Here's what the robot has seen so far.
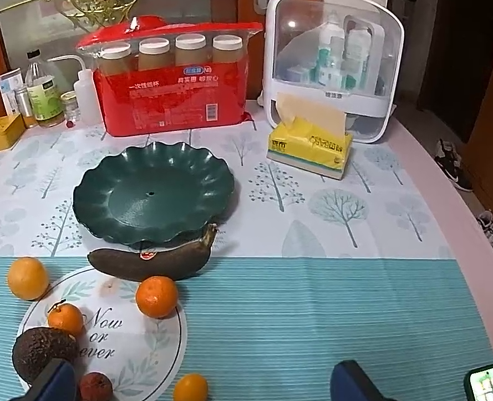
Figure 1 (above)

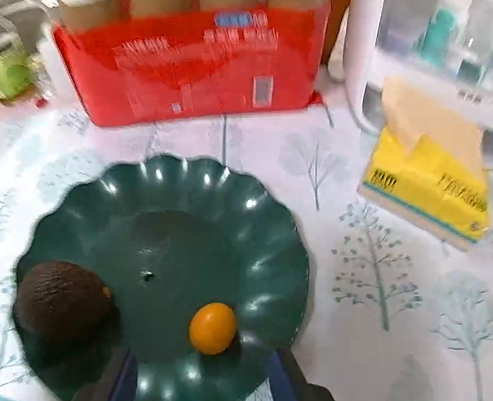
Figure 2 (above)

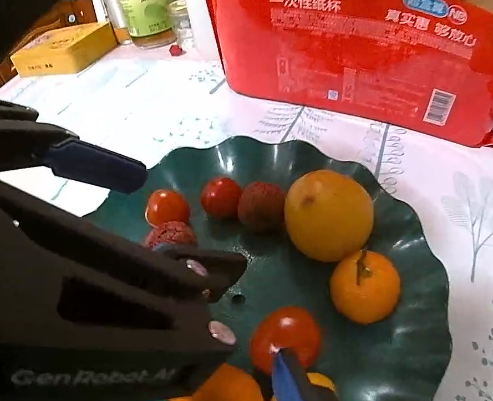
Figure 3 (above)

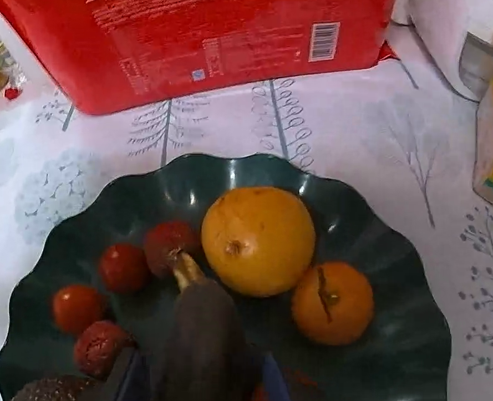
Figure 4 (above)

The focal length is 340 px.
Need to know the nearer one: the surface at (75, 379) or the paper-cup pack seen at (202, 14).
surface at (75, 379)
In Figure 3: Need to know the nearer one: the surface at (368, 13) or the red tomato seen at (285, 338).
red tomato seen at (285, 338)
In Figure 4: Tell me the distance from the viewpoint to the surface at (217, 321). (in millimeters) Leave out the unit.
117
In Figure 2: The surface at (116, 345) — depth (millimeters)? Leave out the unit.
219
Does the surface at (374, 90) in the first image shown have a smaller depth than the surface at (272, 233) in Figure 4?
Nope.
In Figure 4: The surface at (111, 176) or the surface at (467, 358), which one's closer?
surface at (467, 358)
